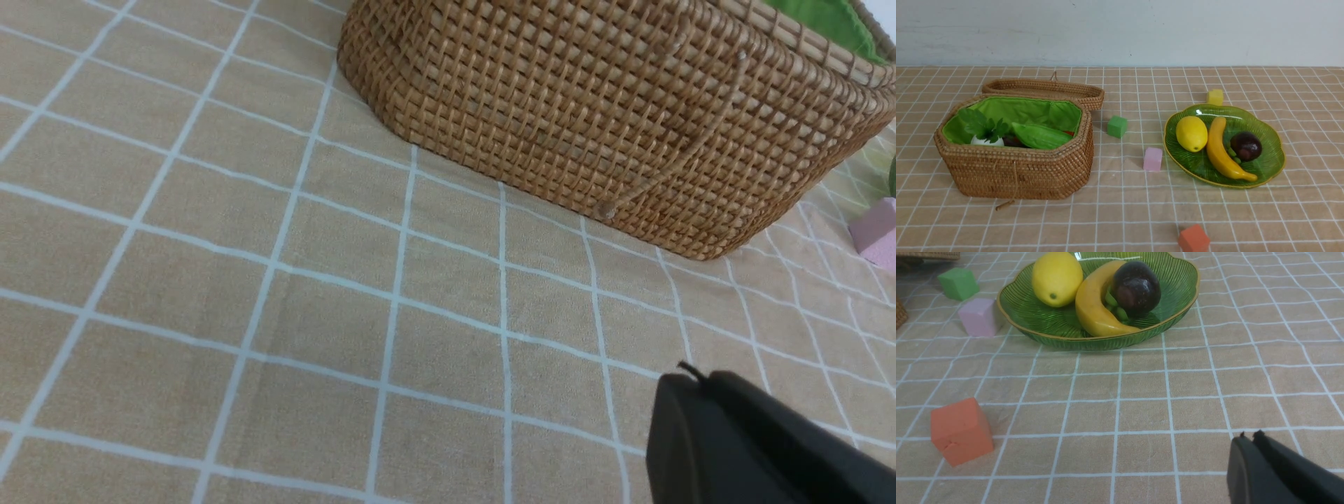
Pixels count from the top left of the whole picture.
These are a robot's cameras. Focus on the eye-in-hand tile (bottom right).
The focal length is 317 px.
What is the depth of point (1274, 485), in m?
0.083
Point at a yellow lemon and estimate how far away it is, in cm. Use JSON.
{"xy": [1057, 278], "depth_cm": 38.4}
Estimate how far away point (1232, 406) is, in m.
0.281
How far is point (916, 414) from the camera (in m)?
0.307
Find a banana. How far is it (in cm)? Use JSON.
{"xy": [1092, 308], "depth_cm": 35.5}
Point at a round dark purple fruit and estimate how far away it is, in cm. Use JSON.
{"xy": [1137, 287], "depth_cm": 35.0}
